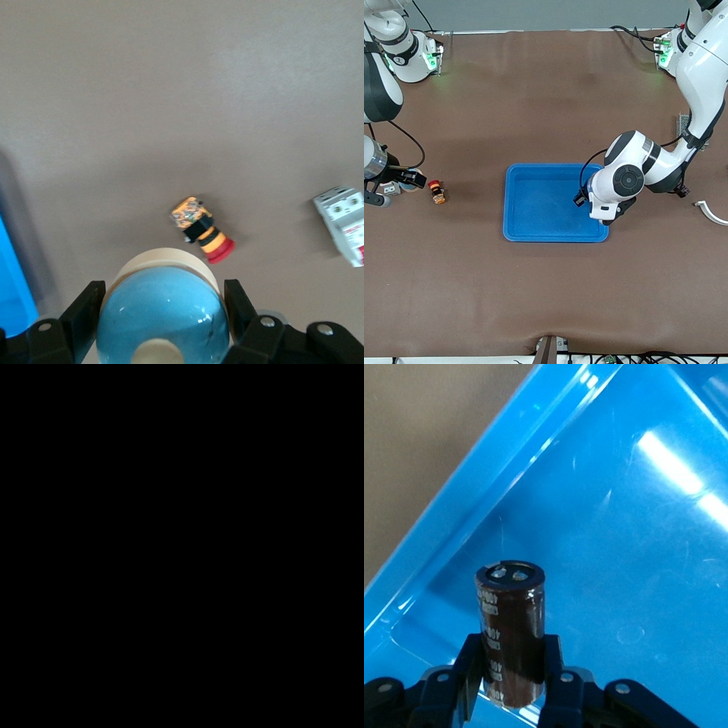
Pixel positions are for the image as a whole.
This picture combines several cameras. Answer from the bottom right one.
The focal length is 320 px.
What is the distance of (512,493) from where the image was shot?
15.8cm

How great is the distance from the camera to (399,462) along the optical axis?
15.4 cm

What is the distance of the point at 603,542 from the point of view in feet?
0.555

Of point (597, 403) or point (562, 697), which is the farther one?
point (597, 403)

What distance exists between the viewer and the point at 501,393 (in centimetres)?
14.0

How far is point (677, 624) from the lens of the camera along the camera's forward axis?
0.194 metres

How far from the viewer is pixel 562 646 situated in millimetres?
203

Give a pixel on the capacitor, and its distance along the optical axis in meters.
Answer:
(512, 631), 0.130 meters

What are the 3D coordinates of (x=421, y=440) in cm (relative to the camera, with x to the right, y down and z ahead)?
(-5.9, -5.0, 14.9)

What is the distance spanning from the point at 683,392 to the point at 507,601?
11.5 cm

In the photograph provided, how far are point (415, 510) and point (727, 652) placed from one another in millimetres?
205

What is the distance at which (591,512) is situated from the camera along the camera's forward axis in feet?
0.532

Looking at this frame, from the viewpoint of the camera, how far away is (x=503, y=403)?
5.58 inches

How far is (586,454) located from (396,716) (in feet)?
0.422

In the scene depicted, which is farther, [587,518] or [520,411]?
[587,518]

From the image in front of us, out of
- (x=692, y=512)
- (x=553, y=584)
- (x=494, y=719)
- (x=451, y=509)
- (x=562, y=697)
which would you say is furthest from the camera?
(x=494, y=719)

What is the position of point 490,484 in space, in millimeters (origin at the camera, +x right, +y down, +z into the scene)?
(-22, -24, 125)
